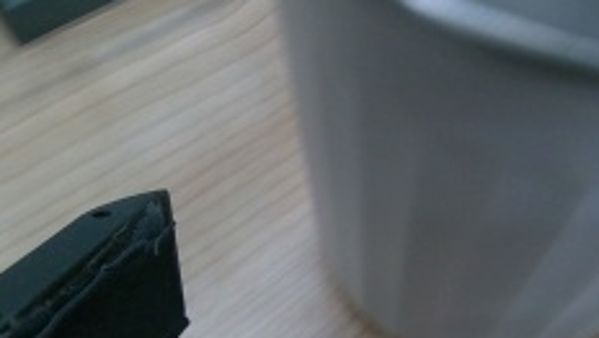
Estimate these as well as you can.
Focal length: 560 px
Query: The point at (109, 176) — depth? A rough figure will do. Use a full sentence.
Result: Seen from the camera, the point at (109, 176) lies at a depth of 7 inches.
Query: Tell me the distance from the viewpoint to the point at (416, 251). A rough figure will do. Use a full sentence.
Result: The z-distance from the camera to the point at (416, 251) is 3 inches.
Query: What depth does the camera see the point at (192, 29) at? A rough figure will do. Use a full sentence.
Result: The distance between the lens and the point at (192, 29) is 8 inches.
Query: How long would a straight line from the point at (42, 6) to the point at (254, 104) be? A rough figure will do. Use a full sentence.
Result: The vector from the point at (42, 6) to the point at (254, 104) has a length of 3 inches.
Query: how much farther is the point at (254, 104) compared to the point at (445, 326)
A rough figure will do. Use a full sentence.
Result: The distance from the camera to the point at (254, 104) exceeds that to the point at (445, 326) by 3 inches.
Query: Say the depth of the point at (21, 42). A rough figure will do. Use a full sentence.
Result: Looking through the camera, the point at (21, 42) is about 8 inches away.
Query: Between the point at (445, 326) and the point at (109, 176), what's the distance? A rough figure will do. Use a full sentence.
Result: The actual distance between the point at (445, 326) and the point at (109, 176) is close to 4 inches.
